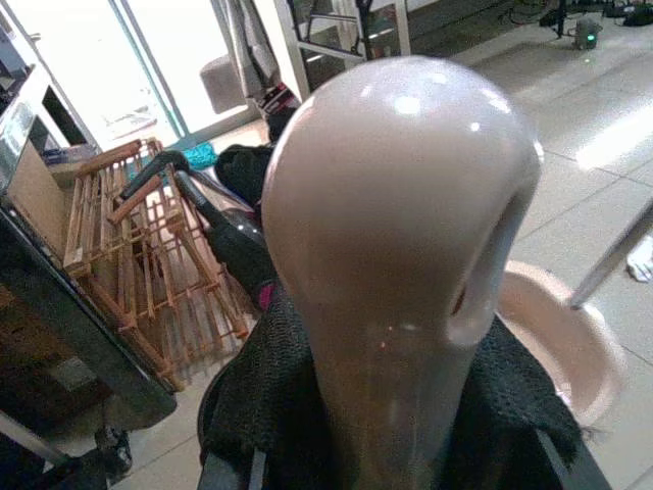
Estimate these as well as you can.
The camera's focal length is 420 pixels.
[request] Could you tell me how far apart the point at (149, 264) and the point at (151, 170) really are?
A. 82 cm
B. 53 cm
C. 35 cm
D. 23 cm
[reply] D
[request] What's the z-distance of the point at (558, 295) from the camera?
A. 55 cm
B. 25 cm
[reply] A
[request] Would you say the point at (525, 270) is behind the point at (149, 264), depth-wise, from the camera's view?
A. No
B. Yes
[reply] A
